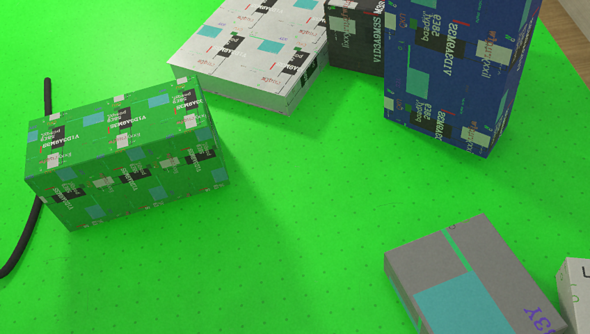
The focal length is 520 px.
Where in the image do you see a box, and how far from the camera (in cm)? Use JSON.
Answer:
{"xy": [125, 154], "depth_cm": 36.9}

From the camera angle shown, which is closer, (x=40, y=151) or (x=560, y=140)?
(x=40, y=151)

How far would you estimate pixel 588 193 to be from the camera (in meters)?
0.378

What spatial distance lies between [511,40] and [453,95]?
69 millimetres

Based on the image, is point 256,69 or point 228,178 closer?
point 228,178

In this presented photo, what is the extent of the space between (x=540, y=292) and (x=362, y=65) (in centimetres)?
25.5

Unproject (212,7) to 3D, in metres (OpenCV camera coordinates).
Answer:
(-0.094, -0.182, 0.590)

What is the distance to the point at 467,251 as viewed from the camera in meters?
0.333

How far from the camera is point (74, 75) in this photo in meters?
0.544

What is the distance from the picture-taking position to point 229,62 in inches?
19.13

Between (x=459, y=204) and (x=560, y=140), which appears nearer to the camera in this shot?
(x=459, y=204)

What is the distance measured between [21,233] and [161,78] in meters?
0.197

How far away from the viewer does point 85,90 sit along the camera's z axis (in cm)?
52.7

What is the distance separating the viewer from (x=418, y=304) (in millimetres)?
315

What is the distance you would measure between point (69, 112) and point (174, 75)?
0.134 m

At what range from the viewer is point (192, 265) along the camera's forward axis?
38.3cm

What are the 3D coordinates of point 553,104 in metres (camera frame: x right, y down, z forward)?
(0.218, -0.053, 0.436)

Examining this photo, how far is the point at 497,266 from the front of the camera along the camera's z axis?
0.324m
